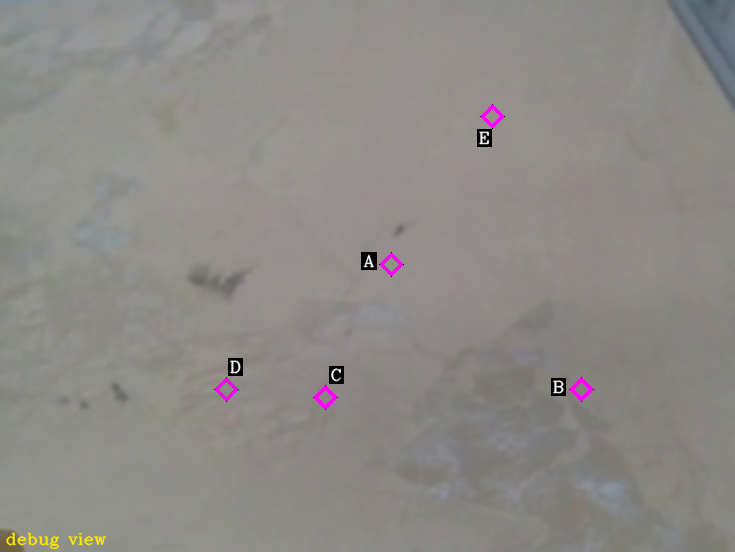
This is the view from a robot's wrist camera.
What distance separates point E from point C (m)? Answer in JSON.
{"value_m": 0.211}

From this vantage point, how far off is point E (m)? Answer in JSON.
{"value_m": 0.442}

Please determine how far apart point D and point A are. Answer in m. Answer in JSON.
{"value_m": 0.106}

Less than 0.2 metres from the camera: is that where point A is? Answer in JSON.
{"value": false}

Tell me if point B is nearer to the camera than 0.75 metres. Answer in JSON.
{"value": true}

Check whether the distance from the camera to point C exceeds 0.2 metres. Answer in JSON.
{"value": true}

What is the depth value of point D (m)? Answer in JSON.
{"value_m": 0.335}

